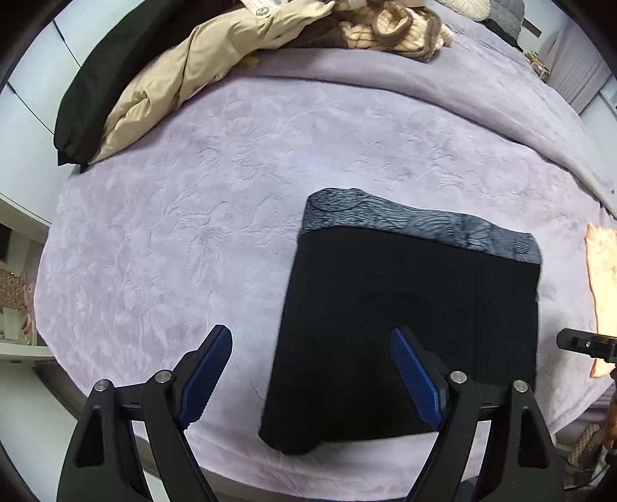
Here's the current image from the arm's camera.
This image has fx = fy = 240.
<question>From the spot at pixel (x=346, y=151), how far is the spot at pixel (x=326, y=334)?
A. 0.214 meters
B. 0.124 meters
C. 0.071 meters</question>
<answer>A</answer>
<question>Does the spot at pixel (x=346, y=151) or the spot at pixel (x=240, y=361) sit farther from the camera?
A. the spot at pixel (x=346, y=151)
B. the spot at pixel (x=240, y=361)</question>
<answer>A</answer>
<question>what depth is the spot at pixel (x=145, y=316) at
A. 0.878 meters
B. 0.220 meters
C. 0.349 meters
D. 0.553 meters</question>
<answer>B</answer>
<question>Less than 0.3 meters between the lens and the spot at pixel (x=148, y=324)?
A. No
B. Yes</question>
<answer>B</answer>
